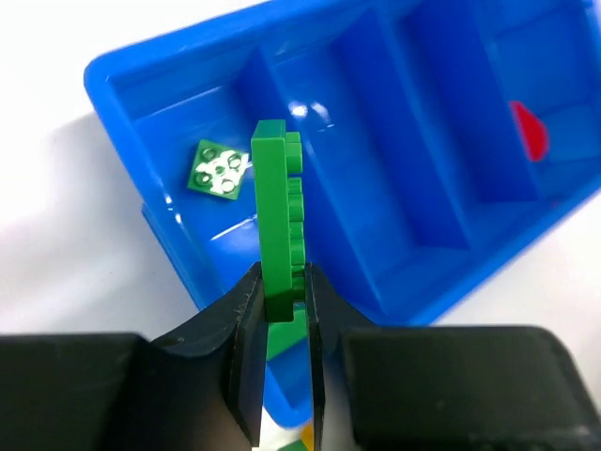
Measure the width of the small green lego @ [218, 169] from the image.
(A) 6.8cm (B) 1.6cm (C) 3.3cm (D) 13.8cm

(C)

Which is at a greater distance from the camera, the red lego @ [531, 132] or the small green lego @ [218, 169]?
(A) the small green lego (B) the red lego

(B)

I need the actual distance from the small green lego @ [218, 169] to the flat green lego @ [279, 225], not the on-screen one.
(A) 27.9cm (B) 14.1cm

(B)

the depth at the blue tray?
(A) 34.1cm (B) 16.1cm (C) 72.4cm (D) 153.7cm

(B)

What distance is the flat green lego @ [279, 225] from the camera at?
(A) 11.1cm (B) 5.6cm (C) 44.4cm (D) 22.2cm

(A)

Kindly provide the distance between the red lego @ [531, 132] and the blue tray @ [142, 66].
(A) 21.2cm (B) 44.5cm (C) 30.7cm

(C)

